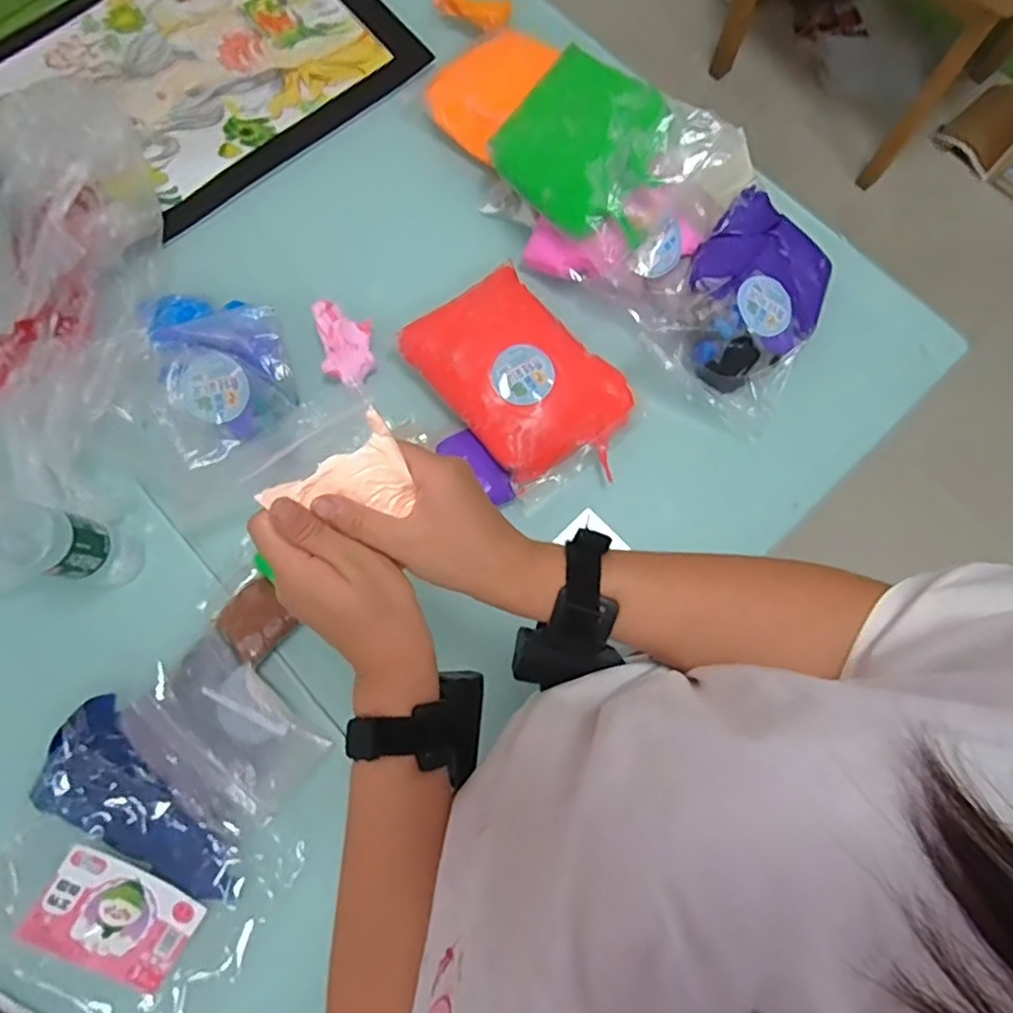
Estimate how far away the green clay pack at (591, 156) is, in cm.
69.8
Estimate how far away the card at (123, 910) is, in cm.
58.9
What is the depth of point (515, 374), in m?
0.690
